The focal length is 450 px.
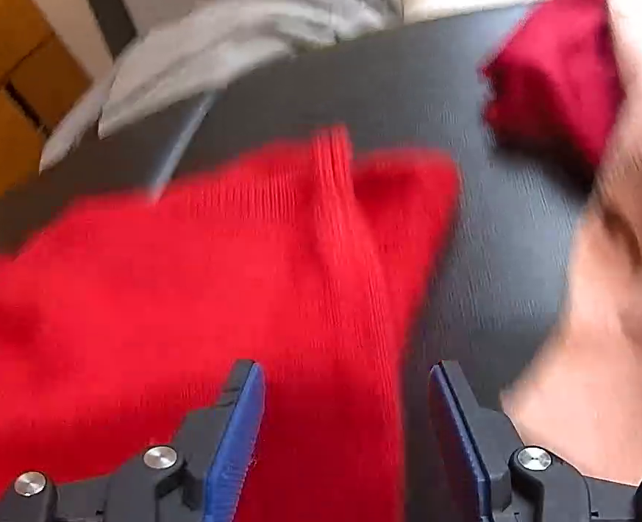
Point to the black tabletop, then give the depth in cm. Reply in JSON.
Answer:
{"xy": [404, 82], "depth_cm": 33.2}

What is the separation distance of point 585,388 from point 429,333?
0.074 metres

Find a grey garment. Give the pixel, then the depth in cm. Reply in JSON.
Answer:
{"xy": [257, 23], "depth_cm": 70.3}

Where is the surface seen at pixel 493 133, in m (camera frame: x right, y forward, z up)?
(0.106, 0.258, 0.078)

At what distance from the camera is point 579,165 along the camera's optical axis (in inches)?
8.23

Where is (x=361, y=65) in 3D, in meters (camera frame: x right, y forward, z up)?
(0.035, 0.379, 0.175)

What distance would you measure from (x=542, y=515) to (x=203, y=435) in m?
0.066

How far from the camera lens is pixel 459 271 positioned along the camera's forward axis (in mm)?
210

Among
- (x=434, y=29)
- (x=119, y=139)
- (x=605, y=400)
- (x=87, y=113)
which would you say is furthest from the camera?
(x=87, y=113)

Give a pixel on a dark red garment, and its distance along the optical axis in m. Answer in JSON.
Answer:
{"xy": [559, 82], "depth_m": 0.212}

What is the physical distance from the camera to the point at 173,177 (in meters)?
0.400

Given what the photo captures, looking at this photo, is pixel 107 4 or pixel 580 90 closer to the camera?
pixel 580 90

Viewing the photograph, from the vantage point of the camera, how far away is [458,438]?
0.088 m

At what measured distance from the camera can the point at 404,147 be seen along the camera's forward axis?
0.936ft

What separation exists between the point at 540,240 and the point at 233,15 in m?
0.739

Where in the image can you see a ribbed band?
[346,207]

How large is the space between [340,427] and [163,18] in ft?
3.669

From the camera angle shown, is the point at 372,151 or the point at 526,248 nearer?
the point at 526,248

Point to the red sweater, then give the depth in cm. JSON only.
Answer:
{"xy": [169, 310], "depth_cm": 21.2}

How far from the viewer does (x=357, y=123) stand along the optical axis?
32.5 centimetres

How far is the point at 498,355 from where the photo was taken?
17.7 cm

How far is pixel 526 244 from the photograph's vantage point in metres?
0.203
